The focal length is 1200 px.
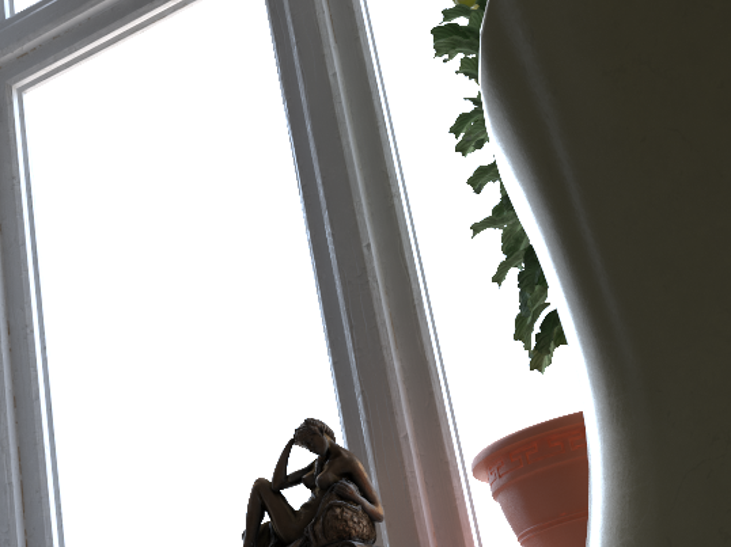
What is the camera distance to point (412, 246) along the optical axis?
5.42 ft

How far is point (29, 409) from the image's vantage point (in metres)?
1.89

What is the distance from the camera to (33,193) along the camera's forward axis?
6.78 ft

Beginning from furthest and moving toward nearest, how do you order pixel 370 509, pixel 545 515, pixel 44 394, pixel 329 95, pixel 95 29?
pixel 95 29, pixel 44 394, pixel 329 95, pixel 370 509, pixel 545 515

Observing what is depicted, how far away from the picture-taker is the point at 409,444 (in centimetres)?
154

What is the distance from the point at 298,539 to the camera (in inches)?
55.3

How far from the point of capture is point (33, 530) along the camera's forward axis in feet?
5.95

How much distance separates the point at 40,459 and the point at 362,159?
69cm

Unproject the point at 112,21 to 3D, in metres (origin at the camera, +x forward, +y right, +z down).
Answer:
(2.03, -0.43, -0.42)

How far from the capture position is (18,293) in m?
1.97

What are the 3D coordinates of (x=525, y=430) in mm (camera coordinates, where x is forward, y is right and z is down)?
(1214, 161, 159)

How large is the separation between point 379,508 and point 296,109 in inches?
25.7

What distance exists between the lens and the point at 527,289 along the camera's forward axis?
53.3 inches

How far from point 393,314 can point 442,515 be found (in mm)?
282

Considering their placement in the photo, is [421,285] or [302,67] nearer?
[421,285]

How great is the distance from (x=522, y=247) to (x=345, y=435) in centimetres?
37

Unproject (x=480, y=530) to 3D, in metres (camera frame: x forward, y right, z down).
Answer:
(1.52, 0.15, 0.33)

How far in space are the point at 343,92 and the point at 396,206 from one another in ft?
0.66

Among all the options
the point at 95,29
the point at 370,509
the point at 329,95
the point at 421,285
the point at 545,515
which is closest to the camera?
the point at 545,515

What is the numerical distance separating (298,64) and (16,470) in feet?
2.51

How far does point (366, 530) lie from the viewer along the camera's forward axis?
54.8 inches

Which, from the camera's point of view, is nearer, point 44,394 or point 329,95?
point 329,95

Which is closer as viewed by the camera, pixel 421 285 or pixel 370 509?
pixel 370 509
